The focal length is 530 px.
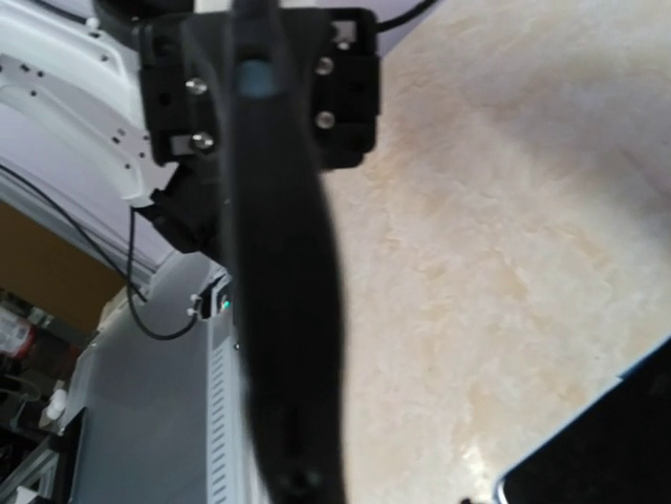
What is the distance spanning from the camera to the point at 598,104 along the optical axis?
35.9 centimetres

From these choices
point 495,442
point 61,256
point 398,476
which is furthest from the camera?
point 61,256

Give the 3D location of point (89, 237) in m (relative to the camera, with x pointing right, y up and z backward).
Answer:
(-0.365, 0.022, -0.769)

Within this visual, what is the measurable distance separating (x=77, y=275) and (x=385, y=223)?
1429mm

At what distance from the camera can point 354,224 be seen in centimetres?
50.8

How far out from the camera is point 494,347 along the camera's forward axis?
31.9cm

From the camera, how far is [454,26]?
584 mm

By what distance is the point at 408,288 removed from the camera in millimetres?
405

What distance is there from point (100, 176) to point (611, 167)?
0.694m

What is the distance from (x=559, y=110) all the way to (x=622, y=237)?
0.138 metres

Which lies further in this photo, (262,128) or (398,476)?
(398,476)

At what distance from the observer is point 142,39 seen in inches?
7.83

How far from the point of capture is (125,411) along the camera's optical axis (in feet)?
2.166

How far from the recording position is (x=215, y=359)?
55.6 centimetres

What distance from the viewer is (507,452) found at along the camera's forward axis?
10.78 inches

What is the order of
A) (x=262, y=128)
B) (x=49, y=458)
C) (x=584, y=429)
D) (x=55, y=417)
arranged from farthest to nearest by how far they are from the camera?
1. (x=55, y=417)
2. (x=49, y=458)
3. (x=584, y=429)
4. (x=262, y=128)

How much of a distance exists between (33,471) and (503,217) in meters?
0.832

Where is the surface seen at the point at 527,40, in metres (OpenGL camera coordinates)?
(0.185, 0.198, -0.465)

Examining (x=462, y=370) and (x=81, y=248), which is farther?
(x=81, y=248)

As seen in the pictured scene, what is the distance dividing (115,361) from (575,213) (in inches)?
27.36

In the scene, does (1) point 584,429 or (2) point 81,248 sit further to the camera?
(2) point 81,248

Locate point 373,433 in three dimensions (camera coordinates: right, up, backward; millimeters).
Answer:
(29, -122, -351)

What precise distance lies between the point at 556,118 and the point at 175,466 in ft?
1.535
